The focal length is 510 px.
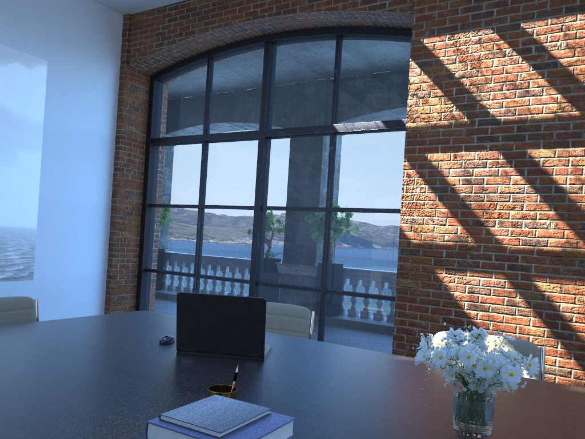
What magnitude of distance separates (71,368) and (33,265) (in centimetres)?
402

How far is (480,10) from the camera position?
4.03 m

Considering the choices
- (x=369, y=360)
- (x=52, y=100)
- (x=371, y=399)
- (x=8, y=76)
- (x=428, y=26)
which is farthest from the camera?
(x=52, y=100)

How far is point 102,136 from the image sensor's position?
608cm

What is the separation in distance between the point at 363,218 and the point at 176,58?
3.14 meters

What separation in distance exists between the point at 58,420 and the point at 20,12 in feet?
17.0

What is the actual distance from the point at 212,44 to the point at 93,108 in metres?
1.59

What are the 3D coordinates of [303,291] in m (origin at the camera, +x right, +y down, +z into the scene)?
(0.12, 0.55, 5.33)

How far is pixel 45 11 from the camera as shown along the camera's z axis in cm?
539

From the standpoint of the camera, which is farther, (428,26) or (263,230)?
(263,230)

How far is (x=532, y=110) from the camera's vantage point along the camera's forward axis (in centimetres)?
381

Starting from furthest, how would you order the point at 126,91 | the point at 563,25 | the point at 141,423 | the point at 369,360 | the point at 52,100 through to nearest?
1. the point at 126,91
2. the point at 52,100
3. the point at 563,25
4. the point at 369,360
5. the point at 141,423

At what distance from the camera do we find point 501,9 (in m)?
3.95

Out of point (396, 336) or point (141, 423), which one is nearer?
point (141, 423)

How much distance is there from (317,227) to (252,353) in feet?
10.4

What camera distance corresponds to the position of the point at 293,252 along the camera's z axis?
5416 mm

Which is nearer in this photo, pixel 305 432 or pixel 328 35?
pixel 305 432

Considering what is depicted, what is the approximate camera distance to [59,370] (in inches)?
73.6

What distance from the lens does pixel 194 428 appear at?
1.11 meters

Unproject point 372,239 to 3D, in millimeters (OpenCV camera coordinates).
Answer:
(780, 1, 4955)

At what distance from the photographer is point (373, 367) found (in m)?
2.21

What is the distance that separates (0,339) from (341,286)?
11.0 ft

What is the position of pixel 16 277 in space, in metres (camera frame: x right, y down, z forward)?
(-2.87, 0.39, 5.27)
